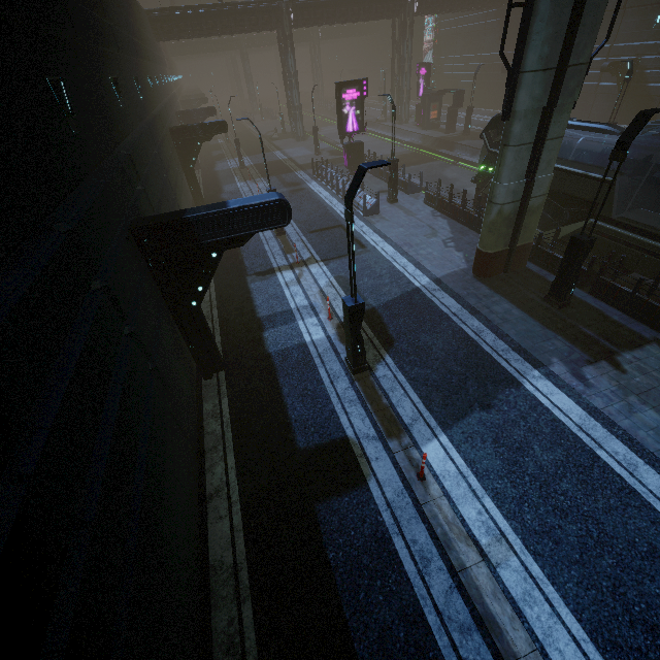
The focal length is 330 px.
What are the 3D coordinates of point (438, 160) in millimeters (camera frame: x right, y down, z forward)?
(10380, -16185, 31484)

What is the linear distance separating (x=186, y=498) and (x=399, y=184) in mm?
21964

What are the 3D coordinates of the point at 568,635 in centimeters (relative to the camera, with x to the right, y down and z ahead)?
(378, 484, 523)

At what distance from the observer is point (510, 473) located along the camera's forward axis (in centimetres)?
724

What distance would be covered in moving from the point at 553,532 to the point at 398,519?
2.91 meters

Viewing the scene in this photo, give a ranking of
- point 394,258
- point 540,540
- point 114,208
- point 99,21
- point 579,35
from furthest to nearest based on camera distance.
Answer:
point 394,258
point 99,21
point 579,35
point 114,208
point 540,540

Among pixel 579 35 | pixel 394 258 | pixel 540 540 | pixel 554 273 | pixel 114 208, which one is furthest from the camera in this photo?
pixel 394 258

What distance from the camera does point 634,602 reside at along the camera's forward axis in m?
5.45

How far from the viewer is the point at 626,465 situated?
715 centimetres

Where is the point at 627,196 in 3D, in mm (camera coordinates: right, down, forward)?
(11213, -5033, 12438)

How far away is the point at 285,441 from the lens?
8.38m

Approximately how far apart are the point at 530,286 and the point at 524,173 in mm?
4056

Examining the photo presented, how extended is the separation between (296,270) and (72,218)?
1052cm

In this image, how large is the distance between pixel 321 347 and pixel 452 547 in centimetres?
647

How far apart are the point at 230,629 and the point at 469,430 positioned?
20.7 ft

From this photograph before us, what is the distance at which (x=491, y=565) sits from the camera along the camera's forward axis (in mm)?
6039

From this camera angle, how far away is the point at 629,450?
7.40 m

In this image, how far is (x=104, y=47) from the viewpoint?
10.2 metres

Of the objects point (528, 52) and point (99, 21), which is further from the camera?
point (99, 21)

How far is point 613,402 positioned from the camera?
8367 millimetres

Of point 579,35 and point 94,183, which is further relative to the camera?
point 579,35

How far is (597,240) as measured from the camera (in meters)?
12.5

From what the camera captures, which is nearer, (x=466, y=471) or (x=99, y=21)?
(x=466, y=471)
